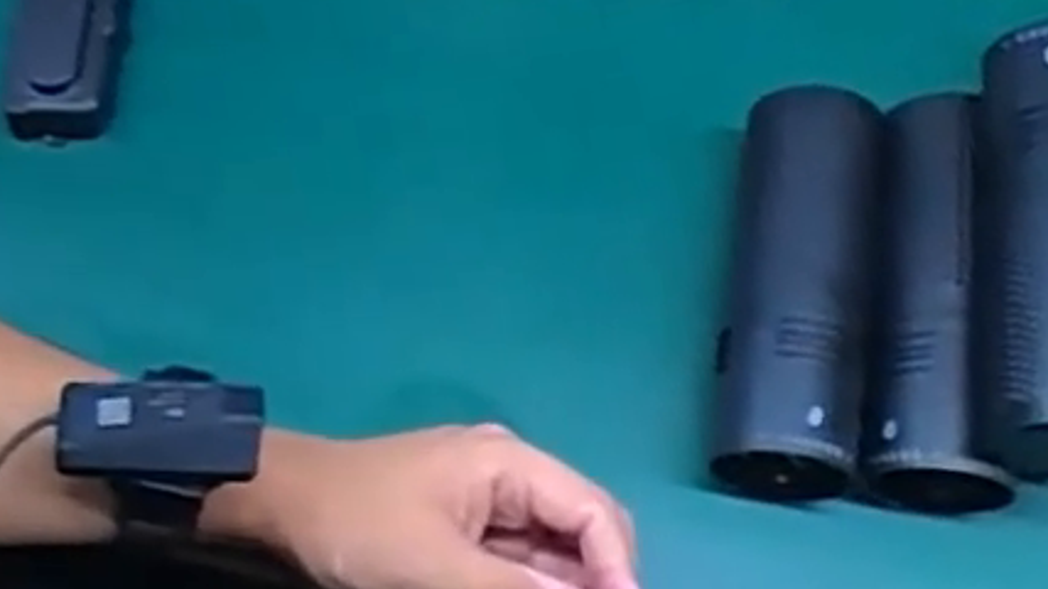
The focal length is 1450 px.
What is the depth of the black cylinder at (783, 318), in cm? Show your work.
Endpoints: (819, 85), (778, 502)
Real size ≈ 16.9 cm
Size in the image = √((819 − 778)² + (502 − 85)²) = 419 px
Depth = focal length × real size / size in the image = 1450 × 16.9 / 419 = 58.5 cm
